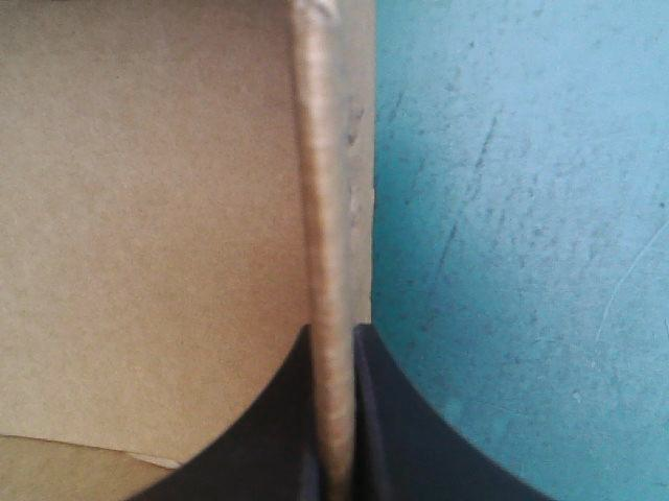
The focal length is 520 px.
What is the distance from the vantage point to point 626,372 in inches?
8.96

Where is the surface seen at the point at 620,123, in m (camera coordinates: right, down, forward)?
(0.128, -0.046, 0.232)

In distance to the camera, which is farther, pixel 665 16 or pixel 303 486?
pixel 665 16

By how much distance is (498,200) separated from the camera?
243mm

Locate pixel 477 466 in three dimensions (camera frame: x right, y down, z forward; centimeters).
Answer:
(1.9, 3.1, 6.8)

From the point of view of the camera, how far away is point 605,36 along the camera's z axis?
23.5 cm

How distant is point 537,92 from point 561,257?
77mm

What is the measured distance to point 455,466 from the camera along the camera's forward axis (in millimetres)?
67

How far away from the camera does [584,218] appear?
0.234 m

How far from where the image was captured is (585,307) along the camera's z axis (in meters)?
0.232

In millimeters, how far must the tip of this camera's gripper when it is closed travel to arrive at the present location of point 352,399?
34

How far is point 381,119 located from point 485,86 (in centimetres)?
5.1

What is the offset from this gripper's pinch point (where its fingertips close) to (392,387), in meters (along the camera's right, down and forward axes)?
(0.009, -0.004, -0.033)

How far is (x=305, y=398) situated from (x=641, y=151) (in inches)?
8.29

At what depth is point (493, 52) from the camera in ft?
0.809

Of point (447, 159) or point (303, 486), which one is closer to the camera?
point (303, 486)

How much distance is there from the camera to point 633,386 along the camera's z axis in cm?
22.7

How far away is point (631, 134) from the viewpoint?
0.231m

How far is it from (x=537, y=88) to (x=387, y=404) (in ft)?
0.662

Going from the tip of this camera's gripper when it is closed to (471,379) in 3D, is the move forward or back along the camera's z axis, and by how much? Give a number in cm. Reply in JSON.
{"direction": "forward", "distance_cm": 12.0}

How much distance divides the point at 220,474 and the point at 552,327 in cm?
20.6

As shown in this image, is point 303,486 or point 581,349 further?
point 581,349

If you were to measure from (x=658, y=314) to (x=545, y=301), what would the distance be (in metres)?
0.046

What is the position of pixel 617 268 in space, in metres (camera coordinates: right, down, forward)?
(0.125, 0.019, 0.230)

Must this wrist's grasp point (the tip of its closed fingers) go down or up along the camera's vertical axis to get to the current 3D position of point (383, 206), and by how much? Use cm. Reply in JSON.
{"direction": "up", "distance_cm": 4.2}
